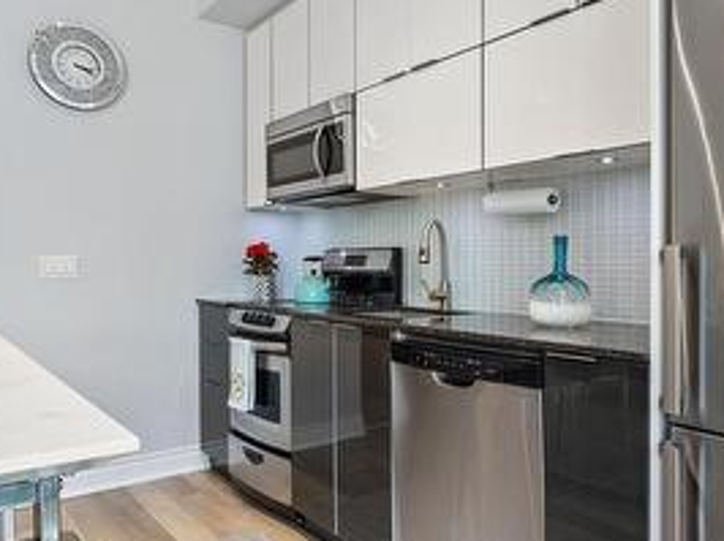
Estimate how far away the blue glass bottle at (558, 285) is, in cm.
201.4
